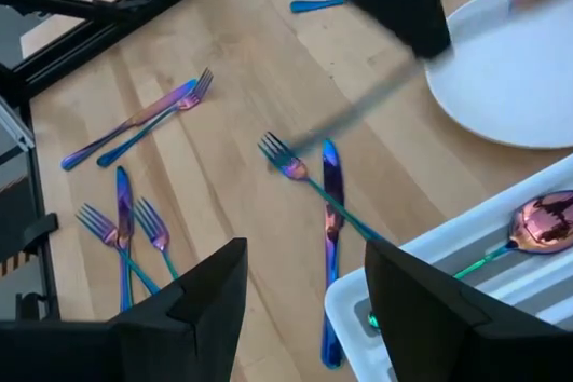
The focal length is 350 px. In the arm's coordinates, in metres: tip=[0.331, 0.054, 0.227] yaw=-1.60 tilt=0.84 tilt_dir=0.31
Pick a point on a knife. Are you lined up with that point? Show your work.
Knife: at (332, 355)
Where the gripper would land if it went straight down: (382, 312)
Gap right in the picture ≈ -0.047 m
Gap up in the picture ≈ -0.035 m
Picture right, in the arm's axes = (cos(yaw), sin(yaw)) = (cos(-1.60), sin(-1.60)) = (-0.029, -1.000)
Picture up, in the arm's axes = (-sin(yaw), cos(yaw)) = (1.000, -0.029)
Move = gap right · picture right + gap up · picture up = -0.047 · (-0.029, -1.000) + (-0.035) · (1.000, -0.029) = (-0.034, 0.048) m
Goal = tip + move = (0.331, 0.054) + (-0.034, 0.048) = (0.297, 0.102) m
Distance to move = √((-0.034)² + 0.048²) = 0.059 m
Lined up (within 0.02 m)? 0.059 ≥ 0.02, so no
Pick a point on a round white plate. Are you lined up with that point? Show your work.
Round white plate: at (524, 85)
Where the gripper would land if it went straight down: (382, 312)
Gap right in the picture ≈ 0.163 m
Gap up in the picture ≈ 0.210 m
Picture right, in the arm's axes = (cos(yaw), sin(yaw)) = (cos(-1.60), sin(-1.60)) = (-0.029, -1.000)
Picture up, in the arm's axes = (-sin(yaw), cos(yaw)) = (1.000, -0.029)
Move = gap right · picture right + gap up · picture up = 0.163 · (-0.029, -1.000) + 0.210 · (1.000, -0.029) = (0.205, -0.169) m
Goal = tip + move = (0.331, 0.054) + (0.205, -0.169) = (0.536, -0.115) m
Distance to move = √(0.205² + (-0.169)²) = 0.266 m
Lined up (within 0.02 m)? 0.266 ≥ 0.02, so no
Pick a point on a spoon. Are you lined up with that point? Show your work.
Spoon: at (553, 220)
Where the gripper would land if it went straight down: (382, 312)
Gap right in the picture ≈ 0.142 m
Gap up in the picture ≈ 0.064 m
Picture right, in the arm's axes = (cos(yaw), sin(yaw)) = (cos(-1.60), sin(-1.60)) = (-0.029, -1.000)
Picture up, in the arm's axes = (-sin(yaw), cos(yaw)) = (1.000, -0.029)
Move = gap right · picture right + gap up · picture up = 0.142 · (-0.029, -1.000) + 0.064 · (1.000, -0.029) = (0.060, -0.144) m
Goal = tip + move = (0.331, 0.054) + (0.060, -0.144) = (0.391, -0.090) m
Distance to move = √(0.060² + (-0.144)²) = 0.156 m
Lined up (within 0.02 m)? 0.156 ≥ 0.02, so no
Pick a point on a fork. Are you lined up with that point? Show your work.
Fork: at (193, 97)
Where the gripper would land if it went straight down: (382, 312)
Gap right in the picture ≈ -0.215 m
Gap up in the picture ≈ 0.285 m
Picture right, in the arm's axes = (cos(yaw), sin(yaw)) = (cos(-1.60), sin(-1.60)) = (-0.029, -1.000)
Picture up, in the arm's axes = (-sin(yaw), cos(yaw)) = (1.000, -0.029)
Move = gap right · picture right + gap up · picture up = -0.215 · (-0.029, -1.000) + 0.285 · (1.000, -0.029) = (0.291, 0.207) m
Goal = tip + move = (0.331, 0.054) + (0.291, 0.207) = (0.622, 0.261) m
Distance to move = √(0.291² + 0.207²) = 0.357 m
Lined up (within 0.02 m)? 0.357 ≥ 0.02, so no
